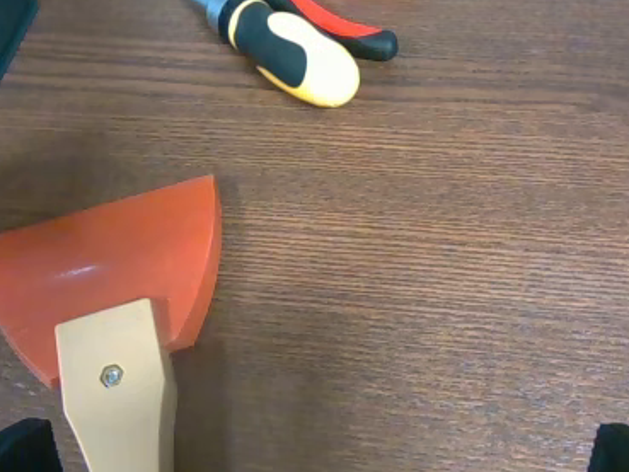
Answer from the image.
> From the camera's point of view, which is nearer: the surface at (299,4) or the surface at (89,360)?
the surface at (89,360)
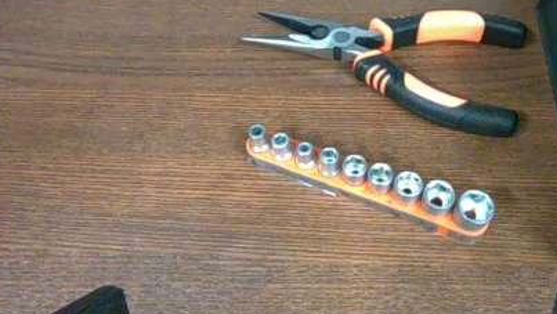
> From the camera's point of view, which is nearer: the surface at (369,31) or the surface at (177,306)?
the surface at (177,306)
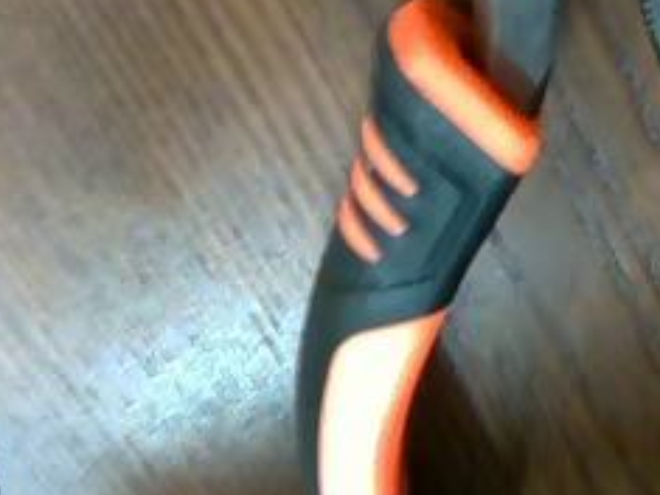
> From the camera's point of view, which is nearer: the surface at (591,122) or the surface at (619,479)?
the surface at (591,122)
